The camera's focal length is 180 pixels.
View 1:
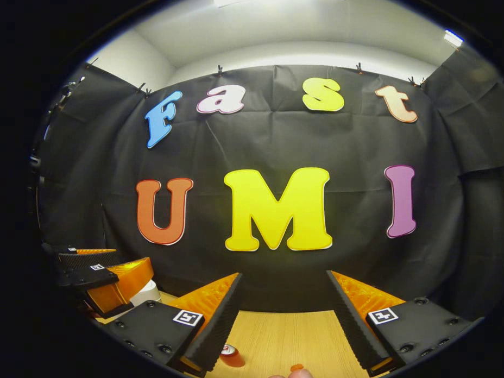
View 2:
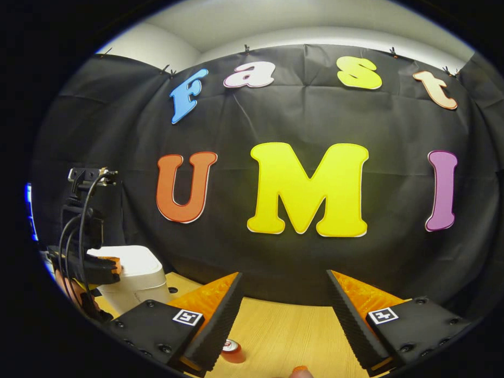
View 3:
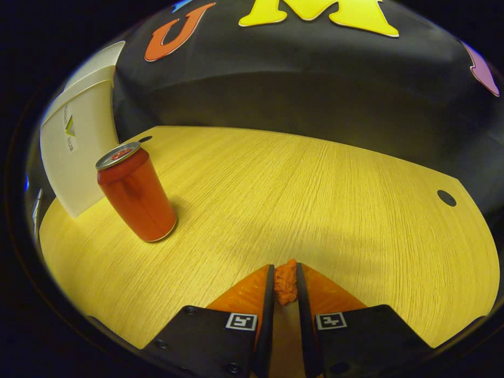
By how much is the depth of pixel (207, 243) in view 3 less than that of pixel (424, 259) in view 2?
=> 134 mm
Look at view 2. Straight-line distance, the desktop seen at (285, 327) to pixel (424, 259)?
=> around 552 mm
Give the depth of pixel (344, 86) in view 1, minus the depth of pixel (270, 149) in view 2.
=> 90 mm
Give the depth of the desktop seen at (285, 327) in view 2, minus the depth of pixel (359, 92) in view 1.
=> -235 mm
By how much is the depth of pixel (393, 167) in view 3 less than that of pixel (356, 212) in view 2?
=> 130 mm
